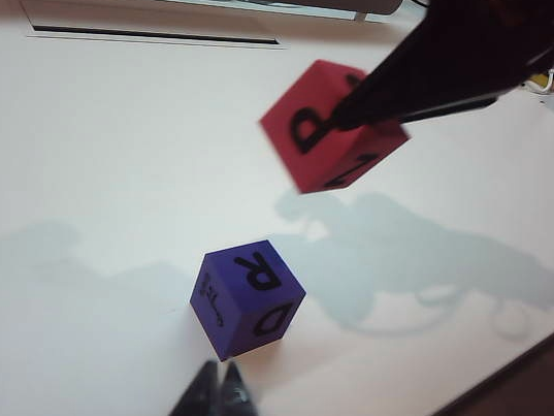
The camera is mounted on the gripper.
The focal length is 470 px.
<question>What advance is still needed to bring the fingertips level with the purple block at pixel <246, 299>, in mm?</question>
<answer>155 millimeters</answer>
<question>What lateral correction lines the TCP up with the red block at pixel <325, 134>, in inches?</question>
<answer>right 1.5 inches</answer>
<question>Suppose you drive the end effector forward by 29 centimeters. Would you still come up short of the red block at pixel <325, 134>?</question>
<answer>no</answer>
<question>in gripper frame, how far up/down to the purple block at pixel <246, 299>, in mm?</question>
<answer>down 118 millimeters</answer>
